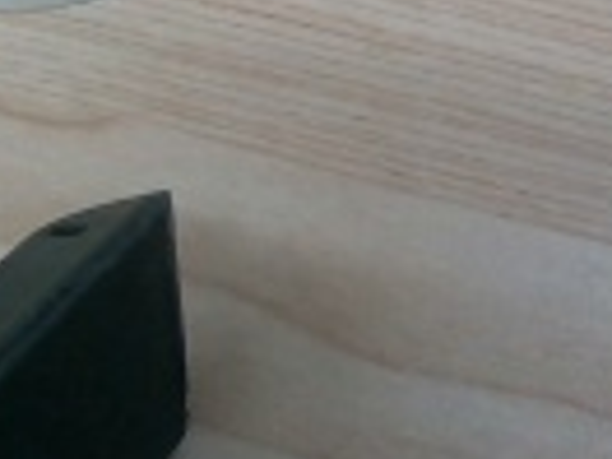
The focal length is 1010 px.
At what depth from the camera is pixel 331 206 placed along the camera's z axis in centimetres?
11.4

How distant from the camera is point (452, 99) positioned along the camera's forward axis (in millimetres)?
118

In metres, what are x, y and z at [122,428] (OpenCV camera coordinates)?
(-0.014, 0.016, 0.083)

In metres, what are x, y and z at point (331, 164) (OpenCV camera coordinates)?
(0.003, -0.007, 0.116)

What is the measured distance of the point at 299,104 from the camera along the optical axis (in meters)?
0.12

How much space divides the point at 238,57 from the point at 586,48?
0.04 metres

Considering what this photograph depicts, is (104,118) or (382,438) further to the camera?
(104,118)

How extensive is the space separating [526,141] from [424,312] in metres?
0.02

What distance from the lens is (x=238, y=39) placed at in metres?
0.13

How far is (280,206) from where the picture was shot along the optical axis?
11.5 cm

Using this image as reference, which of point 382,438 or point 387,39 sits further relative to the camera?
point 387,39

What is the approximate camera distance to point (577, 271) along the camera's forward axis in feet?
0.35

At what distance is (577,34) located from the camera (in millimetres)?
120

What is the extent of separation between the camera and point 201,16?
12.9 centimetres

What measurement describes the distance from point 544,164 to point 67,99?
0.188 feet

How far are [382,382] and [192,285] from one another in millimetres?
24

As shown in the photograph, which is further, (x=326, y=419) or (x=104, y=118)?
(x=104, y=118)

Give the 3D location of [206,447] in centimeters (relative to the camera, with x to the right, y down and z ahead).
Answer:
(-0.9, 2.2, 10.4)

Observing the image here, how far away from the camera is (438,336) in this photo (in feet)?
0.34

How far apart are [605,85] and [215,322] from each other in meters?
0.05
